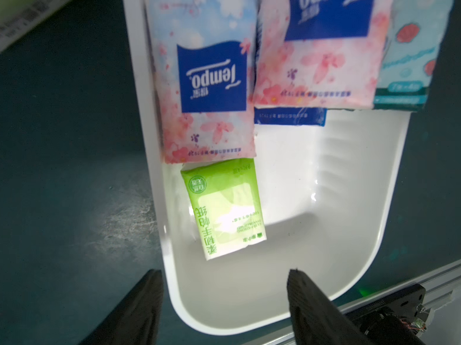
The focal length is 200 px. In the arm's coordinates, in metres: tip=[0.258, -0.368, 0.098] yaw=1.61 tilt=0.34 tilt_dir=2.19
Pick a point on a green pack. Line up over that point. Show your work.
Green pack: at (223, 207)
Spot straight below the gripper: (207, 227)
Gap right in the picture ~ 0.013 m
Gap up in the picture ~ 0.014 m
Picture right, in the arm's axes = (cos(yaw), sin(yaw)) = (cos(1.61), sin(1.61)) = (-0.039, 0.999)
Picture up, in the arm's axes = (-sin(yaw), cos(yaw)) = (-0.999, -0.039)
Move = gap right * picture right + gap up * picture up = 0.013 * (-0.039, 0.999) + 0.014 * (-0.999, -0.039) = (-0.014, 0.012) m
New position = tip + move = (0.258, -0.368) + (-0.014, 0.012) = (0.244, -0.356) m
Length of the move = sqrt((-0.014)**2 + 0.012**2) = 0.018 m
Lined up before the move (within 0.02 m)? 0.018 < 0.02, so yes
